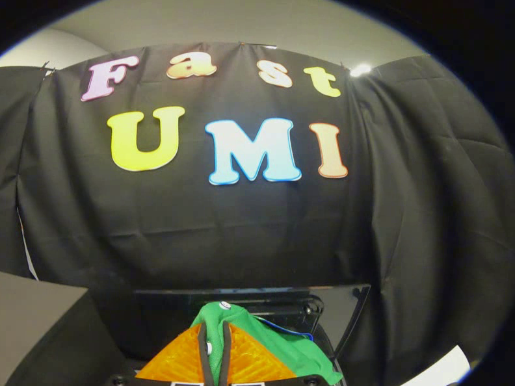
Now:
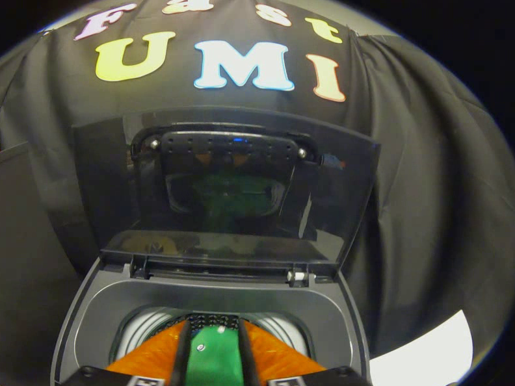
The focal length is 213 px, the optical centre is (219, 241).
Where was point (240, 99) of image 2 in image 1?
[252, 195]
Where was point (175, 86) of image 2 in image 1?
[192, 181]
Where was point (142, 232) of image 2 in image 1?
hidden
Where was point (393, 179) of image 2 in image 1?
[394, 250]
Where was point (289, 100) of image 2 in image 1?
[297, 189]
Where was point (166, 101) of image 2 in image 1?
[185, 198]
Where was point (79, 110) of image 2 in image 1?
[101, 202]
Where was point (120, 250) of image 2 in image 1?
hidden
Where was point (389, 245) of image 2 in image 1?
[393, 310]
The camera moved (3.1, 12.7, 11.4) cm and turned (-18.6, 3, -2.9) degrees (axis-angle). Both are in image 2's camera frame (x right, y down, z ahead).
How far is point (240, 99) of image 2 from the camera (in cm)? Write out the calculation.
Same point in image 1: (252, 195)
Lens distortion: too large to triangulate
Depth by eye ≈ 59.2 cm
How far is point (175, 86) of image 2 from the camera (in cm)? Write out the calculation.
Same point in image 1: (192, 181)
Lens distortion: too large to triangulate
Depth by eye ≈ 54.5 cm
